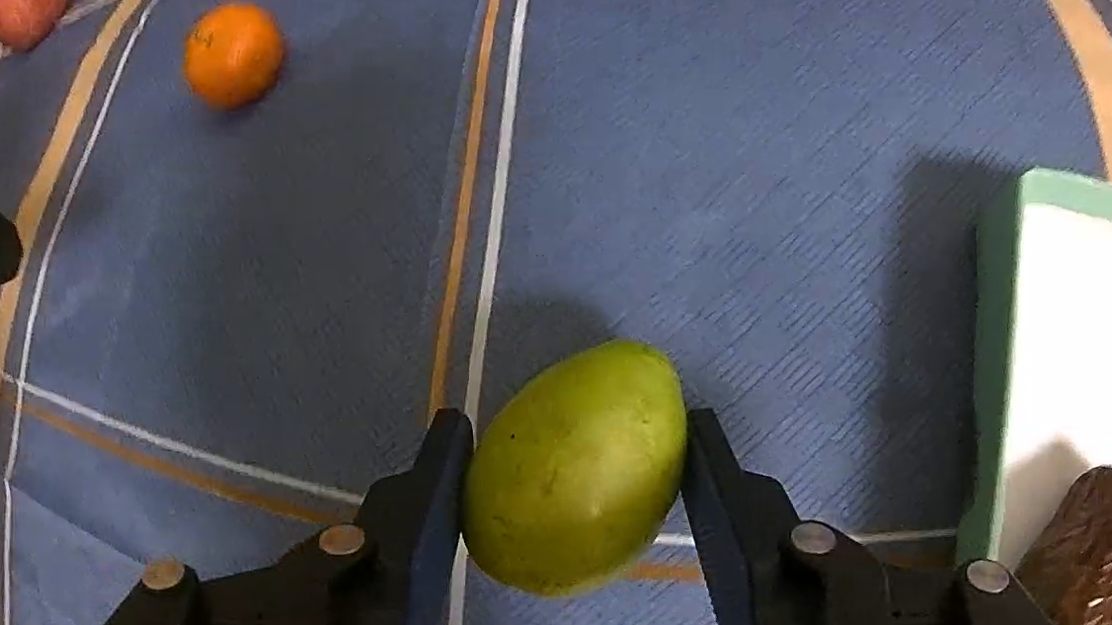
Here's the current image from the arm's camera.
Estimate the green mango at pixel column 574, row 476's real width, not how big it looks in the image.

It measures about 36 millimetres.

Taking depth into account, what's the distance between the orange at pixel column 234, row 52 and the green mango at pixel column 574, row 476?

It comes to 176 millimetres.

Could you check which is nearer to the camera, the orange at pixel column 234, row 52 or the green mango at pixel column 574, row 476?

The green mango is in front.

